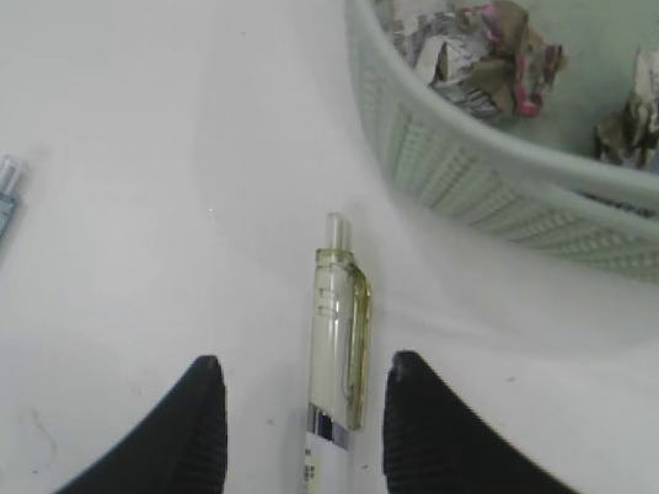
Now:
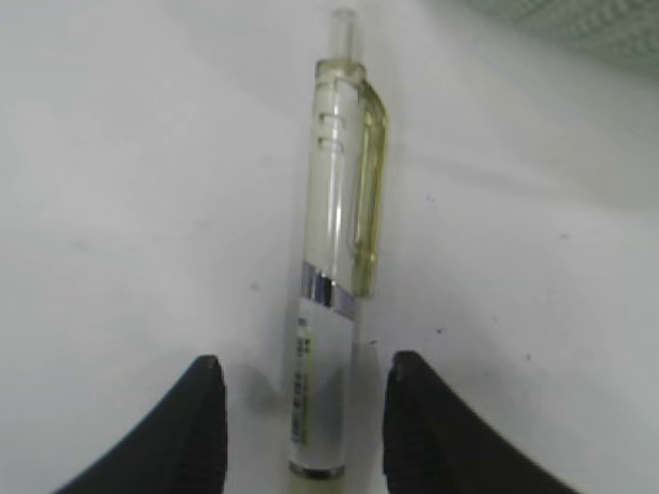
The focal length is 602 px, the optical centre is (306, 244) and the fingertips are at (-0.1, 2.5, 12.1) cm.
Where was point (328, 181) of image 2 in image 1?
[327, 339]
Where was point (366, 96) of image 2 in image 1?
[354, 274]
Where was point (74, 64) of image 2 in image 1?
[136, 242]
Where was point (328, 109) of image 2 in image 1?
[326, 286]
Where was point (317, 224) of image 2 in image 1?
[319, 373]
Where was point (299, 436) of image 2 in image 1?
out of view
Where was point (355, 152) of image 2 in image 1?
[347, 317]
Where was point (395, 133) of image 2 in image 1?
[377, 300]
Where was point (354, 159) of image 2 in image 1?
[346, 321]
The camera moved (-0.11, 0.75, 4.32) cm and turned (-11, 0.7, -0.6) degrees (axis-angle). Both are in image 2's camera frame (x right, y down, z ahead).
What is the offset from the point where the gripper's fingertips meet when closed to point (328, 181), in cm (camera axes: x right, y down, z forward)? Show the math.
In image 1: (327, 339)
Lens distortion: small
Corrected for the turn = (327, 339) rotated by (11, -0.7, 0.6) degrees = (319, 223)
Disparity in y = 223 - 181 = 42 px
Pixels from centre = 223 - 244 = -21 px
Depth = (focal length * move down - pixels from centre * move ahead) / disparity = (602 * 0.75 - (-21) * 4.32) / 42 = (451.5 - (-90.72)) / 42 = 542.22 / 42 = 12.9 cm
Right of the camera = (x - centre x) * depth / focal length = (328 - 306) * 12.9 / 602 = 0.5 cm
Down from the camera = (y - centre y) * depth / focal length = (181 - 244) * 12.9 / 602 = -1.4 cm
Offset = (right, down, depth) - fingertips = (0.5, -1.4, 12.9) - (-0.1, 2.5, 12.1) = (0.6, -3.9, 0.8) cm
Between the fingers? no
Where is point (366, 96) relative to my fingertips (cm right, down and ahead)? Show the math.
In image 1: (354, 274)
Lens distortion: small
Corrected for the turn = (354, 274) rotated by (11, -0.7, 0.6) degrees = (347, 158)
Disparity in y = 158 - 96 = 62 px
Pixels from centre = 158 - 244 = -86 px
Depth = (focal length * move down - pixels from centre * move ahead) / disparity = (602 * 0.75 - (-86) * 4.32) / 62 = (451.5 - (-371.52)) / 62 = 823.02 / 62 = 13.3 cm
Right of the camera = (x - centre x) * depth / focal length = (366 - 306) * 13.3 / 602 = 1.3 cm
Down from the camera = (y - centre y) * depth / focal length = (96 - 244) * 13.3 / 602 = -3.3 cm
Offset = (right, down, depth) - fingertips = (1.3, -3.3, 13.3) - (-0.1, 2.5, 12.1) = (1.4, -5.8, 1.2) cm
Between the fingers? no
